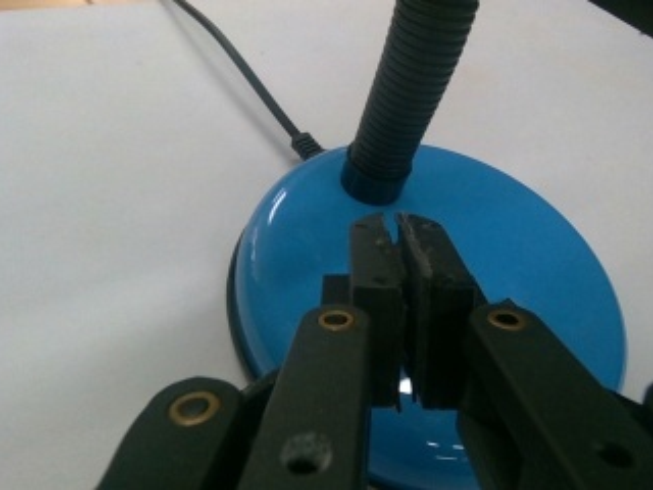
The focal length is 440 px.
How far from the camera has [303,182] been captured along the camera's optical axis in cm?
16.5

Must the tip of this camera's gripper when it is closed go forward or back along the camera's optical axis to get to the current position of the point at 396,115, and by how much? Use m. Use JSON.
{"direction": "forward", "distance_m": 0.028}

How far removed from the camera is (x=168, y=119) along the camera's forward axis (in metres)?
0.219

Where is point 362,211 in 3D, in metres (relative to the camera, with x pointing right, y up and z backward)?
(0.013, 0.012, -0.159)

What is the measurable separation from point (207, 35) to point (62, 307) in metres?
0.199

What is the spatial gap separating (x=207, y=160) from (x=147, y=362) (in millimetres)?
99

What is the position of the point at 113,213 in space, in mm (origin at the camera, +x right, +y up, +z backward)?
(-83, 12, -176)

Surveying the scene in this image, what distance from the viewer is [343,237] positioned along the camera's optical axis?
5.91 inches

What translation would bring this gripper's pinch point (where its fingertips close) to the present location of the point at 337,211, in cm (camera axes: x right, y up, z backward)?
(-1.1, 1.4, -4.7)

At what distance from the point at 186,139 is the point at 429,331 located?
6.71 inches

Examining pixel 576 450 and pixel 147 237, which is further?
pixel 147 237

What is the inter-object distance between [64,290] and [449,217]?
0.447 ft

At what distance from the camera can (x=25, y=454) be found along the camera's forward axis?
11.9 centimetres

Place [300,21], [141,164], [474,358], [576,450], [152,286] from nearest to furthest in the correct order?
1. [576,450]
2. [474,358]
3. [152,286]
4. [141,164]
5. [300,21]

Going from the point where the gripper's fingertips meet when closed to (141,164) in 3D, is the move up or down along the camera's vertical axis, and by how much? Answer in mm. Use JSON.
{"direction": "up", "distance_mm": 37}

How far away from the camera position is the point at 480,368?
6.6 centimetres

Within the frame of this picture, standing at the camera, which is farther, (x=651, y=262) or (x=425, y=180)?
(x=651, y=262)

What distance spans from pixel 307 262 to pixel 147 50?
7.53 inches

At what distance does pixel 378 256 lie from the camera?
0.291 feet

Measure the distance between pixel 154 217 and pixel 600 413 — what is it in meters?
0.165

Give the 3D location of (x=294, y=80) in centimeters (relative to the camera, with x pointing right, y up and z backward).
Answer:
(-1.8, 9.6, -25.9)

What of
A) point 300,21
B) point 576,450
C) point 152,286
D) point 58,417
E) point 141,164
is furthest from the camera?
point 300,21

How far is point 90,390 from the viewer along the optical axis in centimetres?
13.1

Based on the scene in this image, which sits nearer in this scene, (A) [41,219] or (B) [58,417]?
(B) [58,417]

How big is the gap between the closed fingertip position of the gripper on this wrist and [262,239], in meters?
0.051

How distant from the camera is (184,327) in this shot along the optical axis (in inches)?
5.84

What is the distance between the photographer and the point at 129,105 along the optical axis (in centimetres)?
22.2
